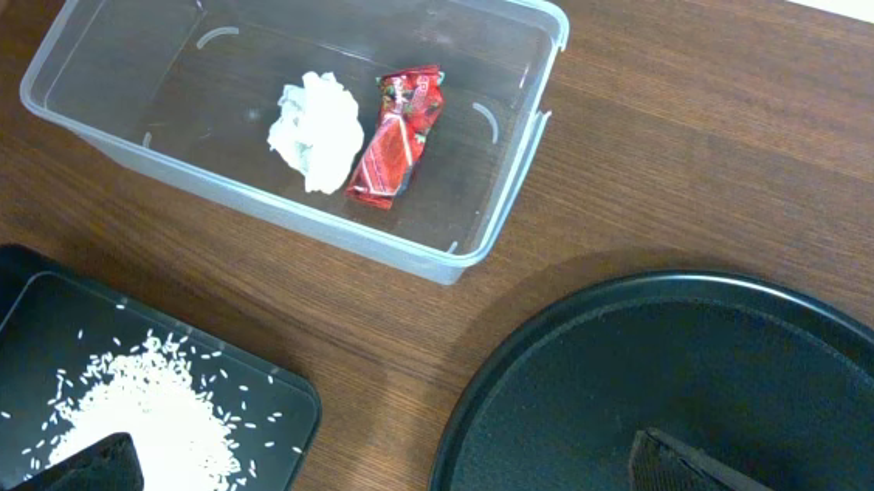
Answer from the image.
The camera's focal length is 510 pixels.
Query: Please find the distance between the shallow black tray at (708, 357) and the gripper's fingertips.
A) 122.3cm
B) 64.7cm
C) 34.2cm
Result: C)
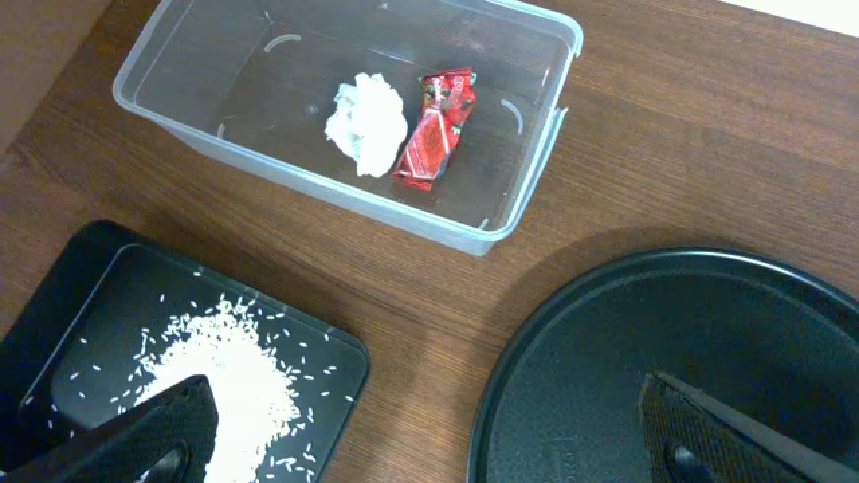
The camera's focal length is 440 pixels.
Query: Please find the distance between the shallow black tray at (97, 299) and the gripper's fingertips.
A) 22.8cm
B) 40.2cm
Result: B)
